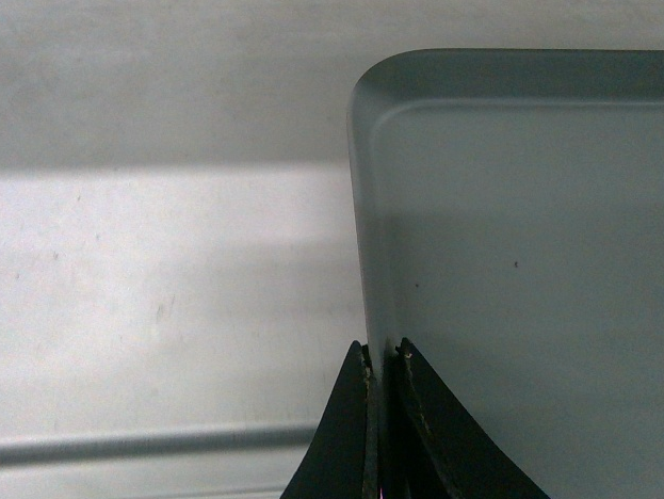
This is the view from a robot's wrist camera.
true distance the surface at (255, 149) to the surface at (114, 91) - 4.0 inches.
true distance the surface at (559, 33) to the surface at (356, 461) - 13.2 inches.
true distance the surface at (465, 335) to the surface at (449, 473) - 2.0 inches.
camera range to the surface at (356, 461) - 2.5 inches.
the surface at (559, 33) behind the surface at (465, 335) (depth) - 7.4 inches.
